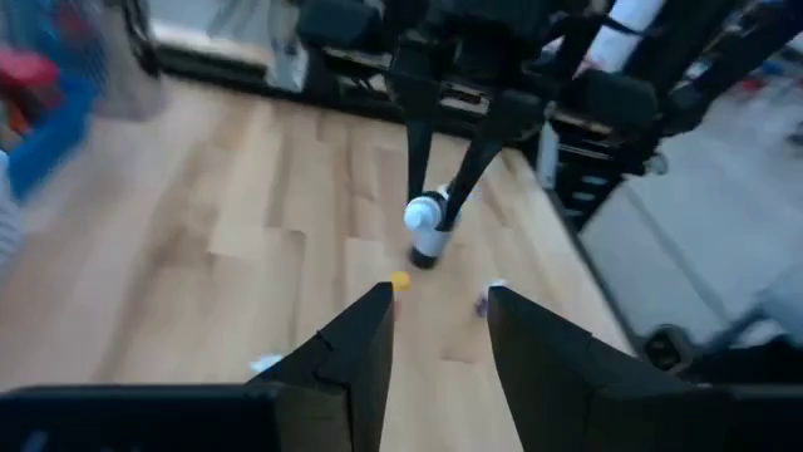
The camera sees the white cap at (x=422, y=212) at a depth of 19 cm.
